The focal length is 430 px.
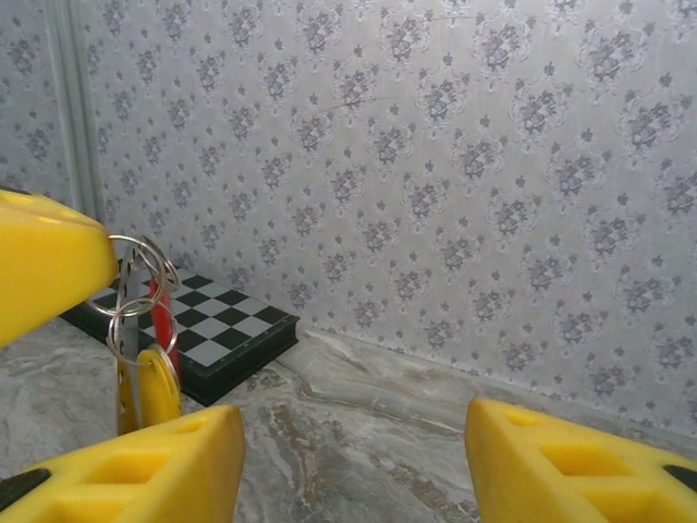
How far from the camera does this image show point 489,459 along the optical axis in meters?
0.079

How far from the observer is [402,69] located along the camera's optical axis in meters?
0.541

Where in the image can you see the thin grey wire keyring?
(142, 286)

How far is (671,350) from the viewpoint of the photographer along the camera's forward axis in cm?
53.3

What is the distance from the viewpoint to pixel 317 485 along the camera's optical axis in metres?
0.416

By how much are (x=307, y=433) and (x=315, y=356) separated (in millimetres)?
144

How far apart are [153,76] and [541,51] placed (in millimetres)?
567

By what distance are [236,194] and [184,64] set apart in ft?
0.685

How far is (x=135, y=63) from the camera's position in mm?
673

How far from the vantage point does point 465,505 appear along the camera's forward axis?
0.412 m

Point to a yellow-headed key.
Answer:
(159, 387)

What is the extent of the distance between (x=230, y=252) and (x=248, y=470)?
0.391 metres

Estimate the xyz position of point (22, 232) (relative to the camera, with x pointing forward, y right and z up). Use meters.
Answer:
(0.093, -0.072, 0.006)

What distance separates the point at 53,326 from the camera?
2.002 ft

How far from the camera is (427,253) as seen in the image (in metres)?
0.606

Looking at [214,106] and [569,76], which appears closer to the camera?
[569,76]

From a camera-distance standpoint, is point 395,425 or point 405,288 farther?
point 405,288

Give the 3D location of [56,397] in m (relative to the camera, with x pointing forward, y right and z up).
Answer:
(0.486, -0.339, -0.156)
